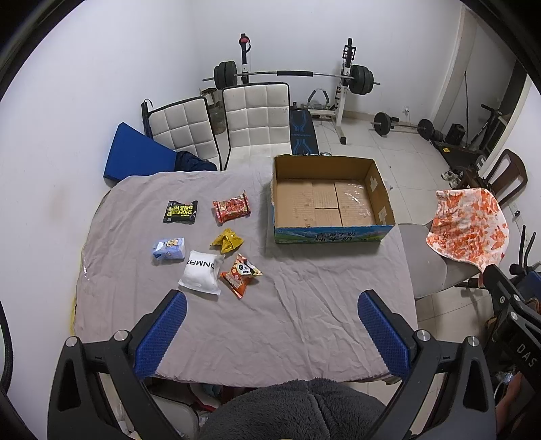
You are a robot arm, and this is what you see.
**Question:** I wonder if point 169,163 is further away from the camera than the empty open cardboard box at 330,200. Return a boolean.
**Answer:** true

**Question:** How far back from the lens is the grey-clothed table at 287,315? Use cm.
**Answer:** approx. 50.9 centimetres

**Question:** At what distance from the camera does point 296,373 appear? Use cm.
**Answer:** approx. 42.9 centimetres

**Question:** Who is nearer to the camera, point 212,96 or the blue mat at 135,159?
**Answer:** the blue mat at 135,159

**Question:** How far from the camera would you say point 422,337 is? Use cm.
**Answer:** approx. 6.4 centimetres

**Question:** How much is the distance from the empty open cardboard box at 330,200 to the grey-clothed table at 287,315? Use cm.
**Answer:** approx. 40.4 centimetres

